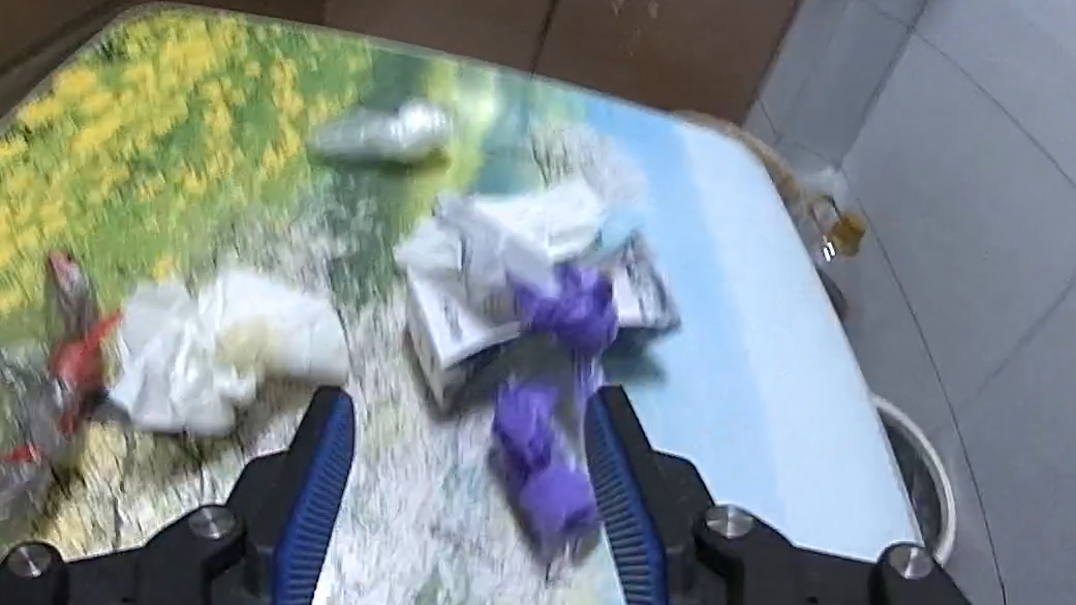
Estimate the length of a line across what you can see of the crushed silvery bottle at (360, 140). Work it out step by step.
Real span ≈ 9.2 cm
Edges: (308, 148), (454, 128)
Span in pixels = √((454 − 308)² + (148 − 128)²) = 147 px
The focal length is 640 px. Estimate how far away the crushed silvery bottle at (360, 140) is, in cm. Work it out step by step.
Distance from the camera = focal length × real span / span in pixels = 640 × 9.2 / 147 = 40.1 cm
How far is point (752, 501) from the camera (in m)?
0.263
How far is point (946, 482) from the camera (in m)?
0.543
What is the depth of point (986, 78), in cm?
65.3
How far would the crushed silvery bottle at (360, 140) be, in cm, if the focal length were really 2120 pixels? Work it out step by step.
Distance from the camera = focal length × real span / span in pixels = 2120 × 9.2 / 147 = 132.7 cm
